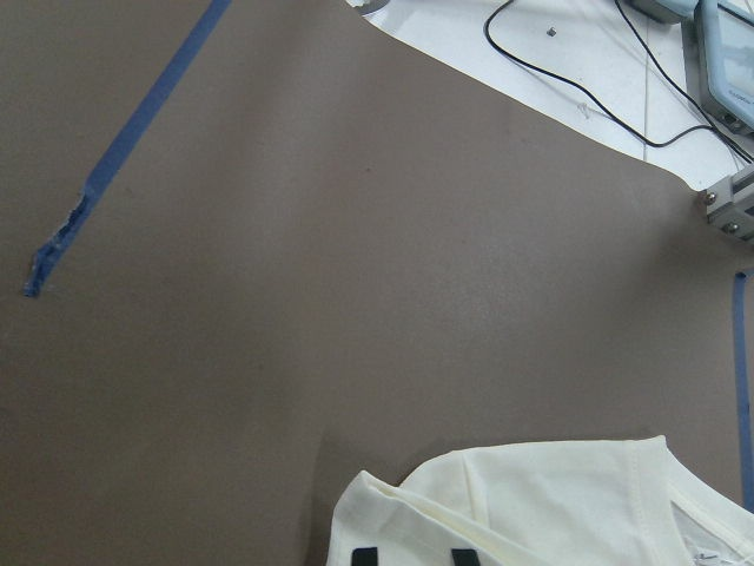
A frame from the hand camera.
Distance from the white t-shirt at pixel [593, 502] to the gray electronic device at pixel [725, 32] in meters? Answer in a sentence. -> The actual distance between the gray electronic device at pixel [725, 32] and the white t-shirt at pixel [593, 502] is close to 0.726 meters.
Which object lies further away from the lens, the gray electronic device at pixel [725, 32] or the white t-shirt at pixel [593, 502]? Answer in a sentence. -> When the gray electronic device at pixel [725, 32] and the white t-shirt at pixel [593, 502] are compared by camera distance, the farther is the gray electronic device.
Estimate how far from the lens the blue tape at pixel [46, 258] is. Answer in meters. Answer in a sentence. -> The distance between the lens and the blue tape at pixel [46, 258] is 0.242 meters.
